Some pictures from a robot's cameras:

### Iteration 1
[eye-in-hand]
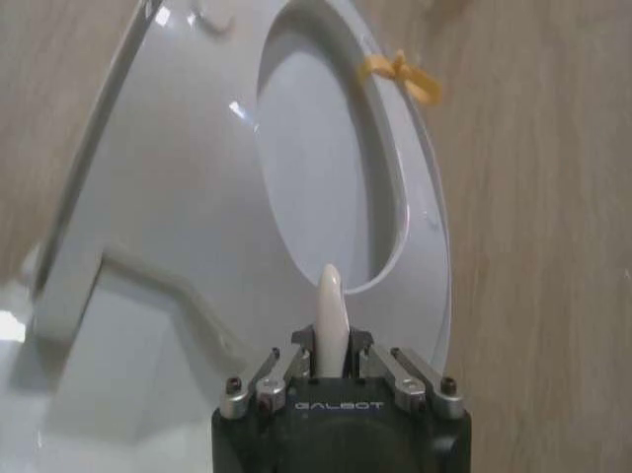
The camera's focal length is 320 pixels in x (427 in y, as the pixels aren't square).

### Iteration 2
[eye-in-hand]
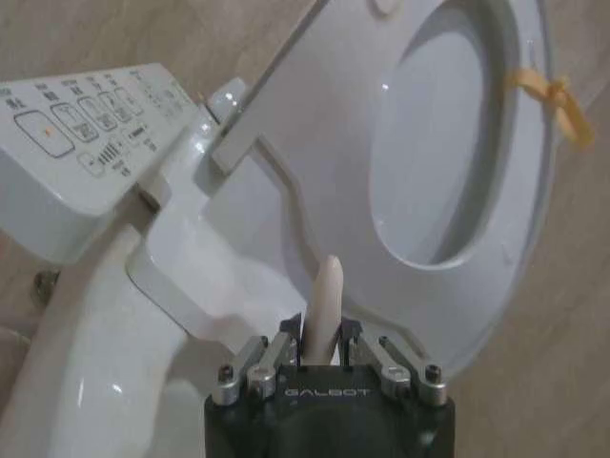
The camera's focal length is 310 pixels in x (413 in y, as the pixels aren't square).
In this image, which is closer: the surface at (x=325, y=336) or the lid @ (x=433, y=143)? Depth-wise, of the surface at (x=325, y=336) and the lid @ (x=433, y=143), the nearer is the surface at (x=325, y=336).
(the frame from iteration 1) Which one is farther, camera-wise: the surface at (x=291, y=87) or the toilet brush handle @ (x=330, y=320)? Between the surface at (x=291, y=87) and the toilet brush handle @ (x=330, y=320), the one lying at greater depth is the surface at (x=291, y=87).
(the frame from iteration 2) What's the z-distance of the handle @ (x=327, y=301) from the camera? The depth of the handle @ (x=327, y=301) is 176 millimetres.
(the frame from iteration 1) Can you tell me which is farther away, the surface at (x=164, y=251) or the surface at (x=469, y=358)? Of the surface at (x=164, y=251) and the surface at (x=469, y=358), the one with the larger depth is the surface at (x=469, y=358).
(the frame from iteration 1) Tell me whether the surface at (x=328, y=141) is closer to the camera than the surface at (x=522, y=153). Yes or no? Yes.
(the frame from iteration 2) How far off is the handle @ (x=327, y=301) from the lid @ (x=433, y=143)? Between the lid @ (x=433, y=143) and the handle @ (x=327, y=301), the distance is 302 millimetres.
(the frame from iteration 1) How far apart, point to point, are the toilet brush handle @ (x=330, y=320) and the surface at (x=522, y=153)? The Euclidean distance from the toilet brush handle @ (x=330, y=320) to the surface at (x=522, y=153) measures 655 millimetres.
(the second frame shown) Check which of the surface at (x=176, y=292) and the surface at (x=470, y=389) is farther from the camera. Between the surface at (x=176, y=292) and the surface at (x=470, y=389), the more distant from the lens is the surface at (x=470, y=389).
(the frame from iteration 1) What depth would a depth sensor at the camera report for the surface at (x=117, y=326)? The range from the camera to the surface at (x=117, y=326) is 216 millimetres.
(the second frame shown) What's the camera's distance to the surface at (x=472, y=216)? The surface at (x=472, y=216) has a depth from the camera of 427 millimetres.
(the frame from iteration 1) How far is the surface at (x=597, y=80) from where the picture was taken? In camera coordinates, the surface at (x=597, y=80) has a depth of 591 millimetres.
